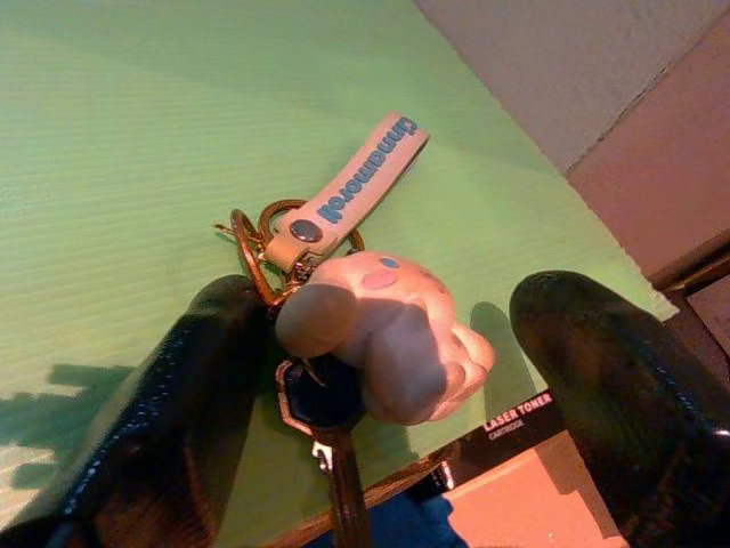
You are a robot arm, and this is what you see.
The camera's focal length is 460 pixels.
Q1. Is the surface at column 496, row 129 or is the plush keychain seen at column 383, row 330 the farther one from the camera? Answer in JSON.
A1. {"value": "surface at column 496, row 129"}

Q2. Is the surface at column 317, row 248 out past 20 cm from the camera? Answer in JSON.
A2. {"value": false}

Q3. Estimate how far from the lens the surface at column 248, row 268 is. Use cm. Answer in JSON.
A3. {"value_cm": 10.6}

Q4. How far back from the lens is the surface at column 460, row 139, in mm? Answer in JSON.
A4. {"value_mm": 170}

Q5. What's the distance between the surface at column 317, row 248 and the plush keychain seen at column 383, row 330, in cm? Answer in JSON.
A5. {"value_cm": 3.0}

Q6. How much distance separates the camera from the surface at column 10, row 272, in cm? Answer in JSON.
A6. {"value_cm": 9.3}

